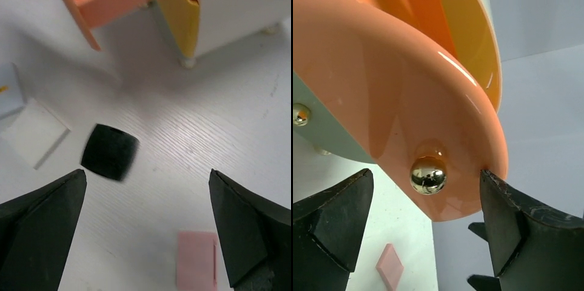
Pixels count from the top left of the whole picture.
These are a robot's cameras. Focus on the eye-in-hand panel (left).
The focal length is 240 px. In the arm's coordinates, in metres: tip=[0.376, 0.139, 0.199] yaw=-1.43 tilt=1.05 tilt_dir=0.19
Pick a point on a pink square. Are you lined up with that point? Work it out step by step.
Pink square: pixel (197, 259)
Spot straight below the gripper: (164, 182)
Offset right in the picture ~ 0.043 m
Offset up in the picture ~ -0.101 m
Picture right, in the arm's axes = (cos(yaw), sin(yaw)) = (cos(-1.43), sin(-1.43)) = (0.140, -0.990)
Picture up, in the arm's axes = (-sin(yaw), cos(yaw)) = (0.990, 0.140)
Move = offset right * picture right + offset up * picture up = 0.043 * (0.140, -0.990) + (-0.101) * (0.990, 0.140) = (-0.094, -0.057) m
Goal = tip + move = (0.376, 0.139) + (-0.094, -0.057) = (0.282, 0.082) m
Distance to move = sqrt((-0.094)**2 + (-0.057)**2) = 0.110 m
Lined up (within 0.02 m)? 0.110 >= 0.02, so no
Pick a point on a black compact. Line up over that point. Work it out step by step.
Black compact: pixel (109, 151)
Spot straight below the gripper: (164, 182)
Offset right in the picture ~ -0.074 m
Offset up in the picture ~ 0.041 m
Picture right, in the arm's axes = (cos(yaw), sin(yaw)) = (cos(-1.43), sin(-1.43)) = (0.140, -0.990)
Picture up, in the arm's axes = (-sin(yaw), cos(yaw)) = (0.990, 0.140)
Move = offset right * picture right + offset up * picture up = -0.074 * (0.140, -0.990) + 0.041 * (0.990, 0.140) = (0.030, 0.079) m
Goal = tip + move = (0.376, 0.139) + (0.030, 0.079) = (0.406, 0.218) m
Distance to move = sqrt(0.030**2 + 0.079**2) = 0.085 m
Lined up already (within 0.02 m)? 0.085 >= 0.02, so no
